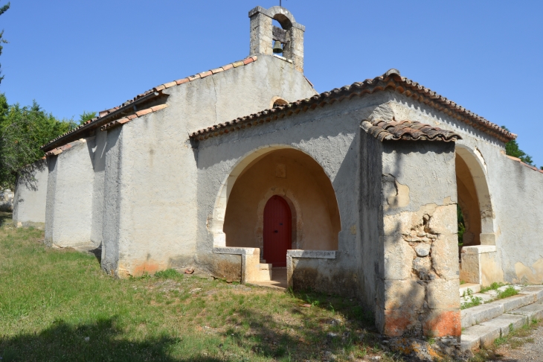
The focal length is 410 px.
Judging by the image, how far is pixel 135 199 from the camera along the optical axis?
8.52 m

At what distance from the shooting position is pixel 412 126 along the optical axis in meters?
5.38

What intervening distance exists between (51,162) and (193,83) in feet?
15.2

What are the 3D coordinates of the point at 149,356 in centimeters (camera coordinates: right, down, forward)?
(-120, 173, 404)

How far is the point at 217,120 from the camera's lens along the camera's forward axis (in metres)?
9.95

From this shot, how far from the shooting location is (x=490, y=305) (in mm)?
6250

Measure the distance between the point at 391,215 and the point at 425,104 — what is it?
284cm

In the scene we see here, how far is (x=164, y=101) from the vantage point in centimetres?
916

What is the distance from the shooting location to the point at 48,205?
10992 mm

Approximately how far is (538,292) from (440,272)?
3.84 meters

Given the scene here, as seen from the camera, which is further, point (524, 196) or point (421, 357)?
point (524, 196)

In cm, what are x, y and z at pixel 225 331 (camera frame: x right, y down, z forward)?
(-58, 189, 512)

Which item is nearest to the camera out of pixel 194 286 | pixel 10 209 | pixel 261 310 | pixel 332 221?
pixel 261 310

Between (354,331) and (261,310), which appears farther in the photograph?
(261,310)

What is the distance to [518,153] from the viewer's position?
17188 mm

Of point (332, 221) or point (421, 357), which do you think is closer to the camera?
point (421, 357)

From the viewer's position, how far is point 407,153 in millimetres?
4973

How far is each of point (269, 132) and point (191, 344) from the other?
450 centimetres

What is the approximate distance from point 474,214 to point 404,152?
17.7 feet

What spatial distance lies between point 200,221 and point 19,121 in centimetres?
1208

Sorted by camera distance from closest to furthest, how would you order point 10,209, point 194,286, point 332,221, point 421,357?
1. point 421,357
2. point 194,286
3. point 332,221
4. point 10,209

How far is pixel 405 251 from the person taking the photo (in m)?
4.77

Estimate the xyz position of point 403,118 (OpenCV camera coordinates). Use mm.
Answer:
(2035, -969, 6281)
